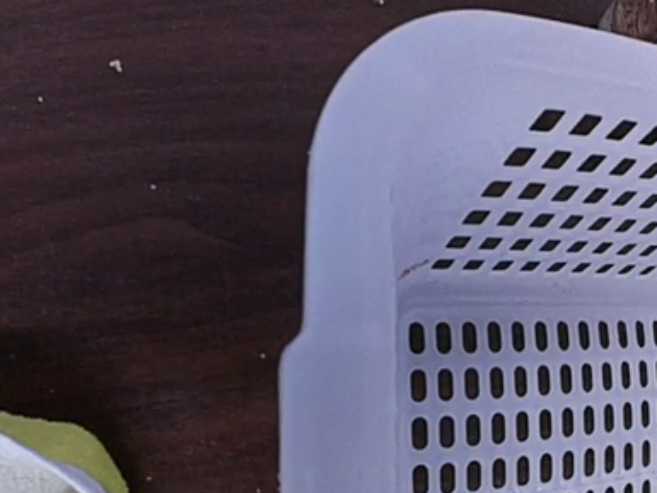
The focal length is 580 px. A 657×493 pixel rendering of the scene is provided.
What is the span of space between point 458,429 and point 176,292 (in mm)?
104

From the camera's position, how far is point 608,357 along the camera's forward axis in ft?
0.65

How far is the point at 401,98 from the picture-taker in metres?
0.10

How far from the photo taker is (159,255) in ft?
0.63

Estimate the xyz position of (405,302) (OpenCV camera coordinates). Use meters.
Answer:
(0.025, 0.018, 0.187)

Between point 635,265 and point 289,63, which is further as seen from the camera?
point 289,63

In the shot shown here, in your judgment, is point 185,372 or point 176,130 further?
point 176,130

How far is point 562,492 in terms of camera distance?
18.3 centimetres

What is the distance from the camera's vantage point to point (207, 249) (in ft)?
0.64

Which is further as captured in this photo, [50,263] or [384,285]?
[50,263]

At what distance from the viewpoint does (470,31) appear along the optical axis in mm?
106

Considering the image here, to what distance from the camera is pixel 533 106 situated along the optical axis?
11.7cm

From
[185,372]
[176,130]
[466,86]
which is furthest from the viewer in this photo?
[176,130]

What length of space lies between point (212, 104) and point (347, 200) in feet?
0.43

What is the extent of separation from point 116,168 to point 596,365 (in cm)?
19.0

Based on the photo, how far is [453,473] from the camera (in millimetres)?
178

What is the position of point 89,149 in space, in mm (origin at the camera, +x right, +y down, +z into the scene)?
(-86, -36, 196)

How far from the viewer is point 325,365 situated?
86 millimetres

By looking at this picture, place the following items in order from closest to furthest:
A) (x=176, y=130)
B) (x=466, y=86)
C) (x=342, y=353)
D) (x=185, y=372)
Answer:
(x=342, y=353), (x=466, y=86), (x=185, y=372), (x=176, y=130)

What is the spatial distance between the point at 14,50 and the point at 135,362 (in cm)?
13.6

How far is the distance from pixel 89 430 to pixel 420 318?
0.12 metres

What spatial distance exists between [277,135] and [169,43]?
5.9 centimetres

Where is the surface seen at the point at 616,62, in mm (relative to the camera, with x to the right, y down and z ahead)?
(63, -41, 113)
